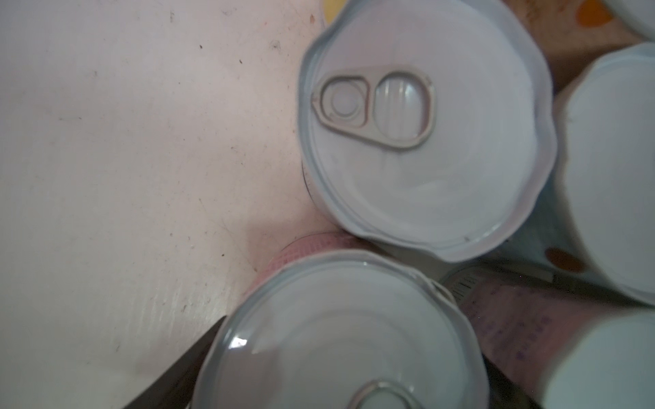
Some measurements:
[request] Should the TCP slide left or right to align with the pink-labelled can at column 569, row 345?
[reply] Should be right.
